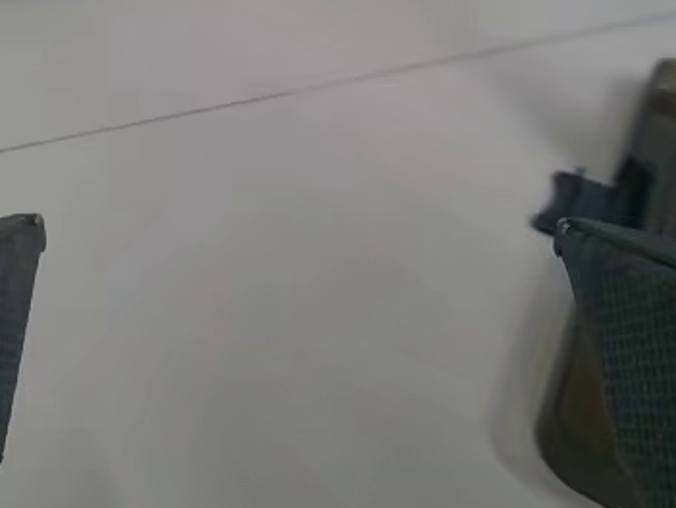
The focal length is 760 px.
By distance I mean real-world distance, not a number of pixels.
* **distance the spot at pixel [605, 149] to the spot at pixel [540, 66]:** 2.1 inches
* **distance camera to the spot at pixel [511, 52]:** 13.2 inches
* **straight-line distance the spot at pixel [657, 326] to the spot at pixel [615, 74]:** 11.0 inches
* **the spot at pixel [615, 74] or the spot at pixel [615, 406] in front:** the spot at pixel [615, 406]
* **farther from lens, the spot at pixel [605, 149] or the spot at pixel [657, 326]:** the spot at pixel [605, 149]
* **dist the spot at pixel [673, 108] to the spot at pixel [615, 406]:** 9.8 inches
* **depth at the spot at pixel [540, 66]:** 13.1 inches
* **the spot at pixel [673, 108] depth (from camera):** 12.3 inches
